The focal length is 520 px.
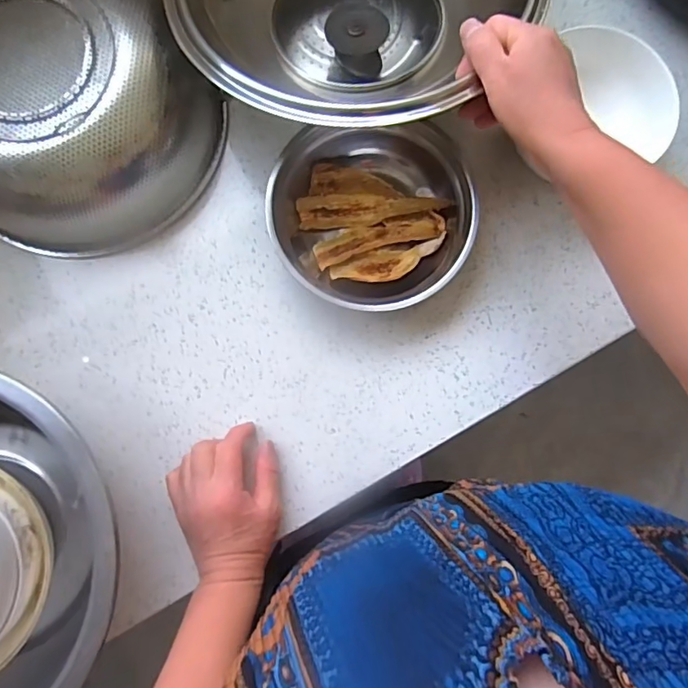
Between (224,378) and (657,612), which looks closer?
(657,612)

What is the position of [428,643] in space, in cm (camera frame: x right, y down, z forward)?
(3.8, 13.4, 24.0)

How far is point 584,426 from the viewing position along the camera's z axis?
4.052 feet

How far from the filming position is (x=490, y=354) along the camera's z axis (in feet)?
1.627

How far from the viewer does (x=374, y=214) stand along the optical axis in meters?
0.495

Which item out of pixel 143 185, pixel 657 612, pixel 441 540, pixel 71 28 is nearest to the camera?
pixel 657 612

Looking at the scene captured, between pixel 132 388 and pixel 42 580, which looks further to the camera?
pixel 132 388

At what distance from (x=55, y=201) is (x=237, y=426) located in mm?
270

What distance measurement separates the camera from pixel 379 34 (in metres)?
0.474

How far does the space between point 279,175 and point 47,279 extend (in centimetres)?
24.5

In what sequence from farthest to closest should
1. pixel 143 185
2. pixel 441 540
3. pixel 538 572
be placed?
pixel 143 185, pixel 441 540, pixel 538 572

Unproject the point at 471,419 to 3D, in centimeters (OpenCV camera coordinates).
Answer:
(12.1, 7.0, 49.2)

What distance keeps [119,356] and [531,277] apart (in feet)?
1.324

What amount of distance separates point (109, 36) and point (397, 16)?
28.0cm

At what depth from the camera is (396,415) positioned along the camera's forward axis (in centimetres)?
49.1

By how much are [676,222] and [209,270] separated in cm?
38.6

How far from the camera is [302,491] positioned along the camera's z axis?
487mm

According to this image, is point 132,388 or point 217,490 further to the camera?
point 132,388

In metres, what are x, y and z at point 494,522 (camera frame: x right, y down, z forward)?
(0.084, 0.098, 0.291)

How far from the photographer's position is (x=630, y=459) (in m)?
1.210

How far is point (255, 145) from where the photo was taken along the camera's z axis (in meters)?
0.513

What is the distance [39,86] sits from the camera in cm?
41.9

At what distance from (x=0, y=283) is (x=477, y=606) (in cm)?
50.2
